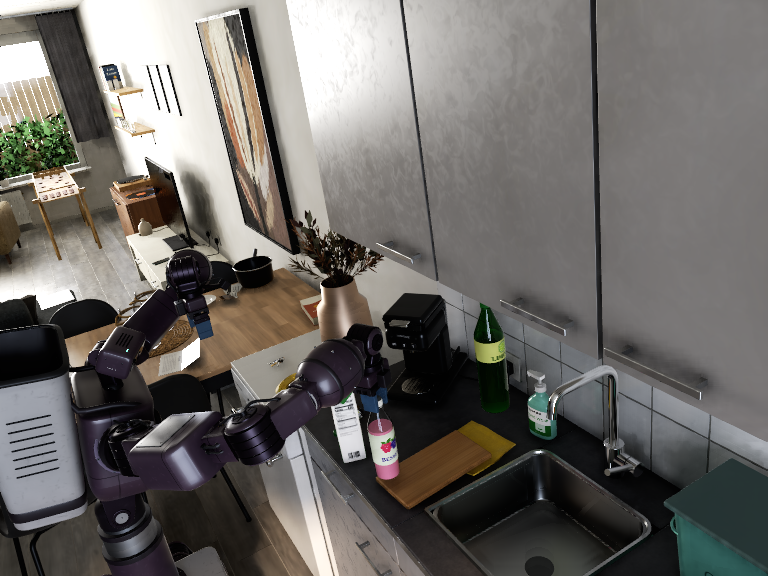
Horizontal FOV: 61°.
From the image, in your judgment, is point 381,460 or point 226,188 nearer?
point 381,460

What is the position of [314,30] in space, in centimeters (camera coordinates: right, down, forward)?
(-17.5, -64.9, 163.8)

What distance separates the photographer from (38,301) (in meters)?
4.48

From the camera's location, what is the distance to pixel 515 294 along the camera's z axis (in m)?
1.25

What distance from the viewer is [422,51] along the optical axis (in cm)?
125.5

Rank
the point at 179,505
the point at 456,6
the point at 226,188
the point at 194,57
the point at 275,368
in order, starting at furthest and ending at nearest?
1. the point at 226,188
2. the point at 194,57
3. the point at 179,505
4. the point at 275,368
5. the point at 456,6

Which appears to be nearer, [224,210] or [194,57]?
[194,57]

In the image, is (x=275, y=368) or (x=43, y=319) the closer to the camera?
(x=275, y=368)

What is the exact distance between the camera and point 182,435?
4.294 feet

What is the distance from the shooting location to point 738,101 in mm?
741

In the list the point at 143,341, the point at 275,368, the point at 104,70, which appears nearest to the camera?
the point at 143,341

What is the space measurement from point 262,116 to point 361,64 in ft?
5.91

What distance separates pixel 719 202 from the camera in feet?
2.63

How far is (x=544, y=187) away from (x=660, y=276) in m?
0.25

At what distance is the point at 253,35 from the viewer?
3042 millimetres

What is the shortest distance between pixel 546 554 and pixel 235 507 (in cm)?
189.1

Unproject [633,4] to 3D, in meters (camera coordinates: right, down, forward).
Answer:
(0.314, -0.357, 0.819)

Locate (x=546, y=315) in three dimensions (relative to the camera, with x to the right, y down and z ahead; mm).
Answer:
(295, 50, 1181)

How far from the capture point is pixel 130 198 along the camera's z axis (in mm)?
6330

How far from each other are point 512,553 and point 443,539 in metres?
0.24

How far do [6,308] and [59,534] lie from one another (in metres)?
1.45

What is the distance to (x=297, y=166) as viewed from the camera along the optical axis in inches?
122.02

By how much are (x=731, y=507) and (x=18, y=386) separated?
144.9cm
